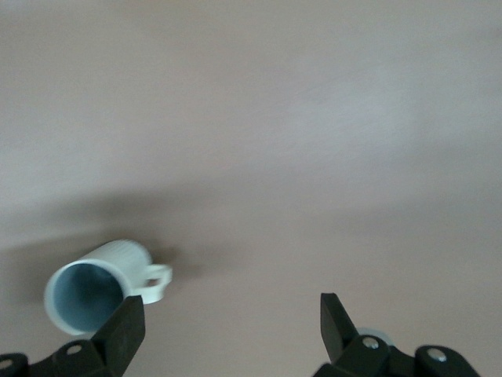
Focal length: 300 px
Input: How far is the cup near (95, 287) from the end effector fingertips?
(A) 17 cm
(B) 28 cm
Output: (B)
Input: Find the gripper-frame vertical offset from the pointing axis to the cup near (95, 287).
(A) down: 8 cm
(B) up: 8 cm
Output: (A)
